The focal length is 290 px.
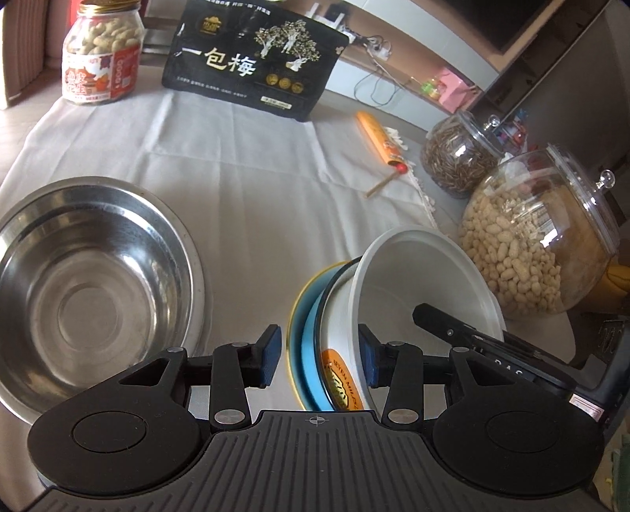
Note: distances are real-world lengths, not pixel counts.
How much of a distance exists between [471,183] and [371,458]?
570 mm

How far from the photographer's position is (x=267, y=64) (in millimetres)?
349

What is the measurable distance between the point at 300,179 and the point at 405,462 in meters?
0.345

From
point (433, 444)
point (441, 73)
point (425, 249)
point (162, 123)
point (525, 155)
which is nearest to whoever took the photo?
point (433, 444)

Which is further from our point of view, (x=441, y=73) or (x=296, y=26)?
(x=441, y=73)

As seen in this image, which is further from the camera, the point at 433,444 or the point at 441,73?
the point at 441,73

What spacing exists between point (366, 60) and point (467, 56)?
2.296 ft

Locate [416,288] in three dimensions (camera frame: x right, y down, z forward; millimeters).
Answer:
(70, 20, 196)

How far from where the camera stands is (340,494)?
0.128 feet

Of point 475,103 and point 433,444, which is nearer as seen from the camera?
point 433,444

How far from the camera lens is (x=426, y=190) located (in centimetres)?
50.8

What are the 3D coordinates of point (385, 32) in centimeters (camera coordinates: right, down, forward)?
(46.3, -151.1, 148.2)

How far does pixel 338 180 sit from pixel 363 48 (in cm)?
172.8

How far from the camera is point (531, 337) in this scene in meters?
0.451

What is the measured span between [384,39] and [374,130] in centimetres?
164.0

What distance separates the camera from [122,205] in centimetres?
17.9

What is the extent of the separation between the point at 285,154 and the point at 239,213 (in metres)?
0.129

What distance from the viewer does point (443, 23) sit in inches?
47.67

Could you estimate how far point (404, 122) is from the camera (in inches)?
72.76

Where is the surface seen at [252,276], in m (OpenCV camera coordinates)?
(-0.057, 0.015, 0.260)

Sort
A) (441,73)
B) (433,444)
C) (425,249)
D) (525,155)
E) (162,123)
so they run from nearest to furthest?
1. (433,444)
2. (425,249)
3. (162,123)
4. (525,155)
5. (441,73)

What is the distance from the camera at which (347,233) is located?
13.58 inches

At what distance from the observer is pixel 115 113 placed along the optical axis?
27.7 cm
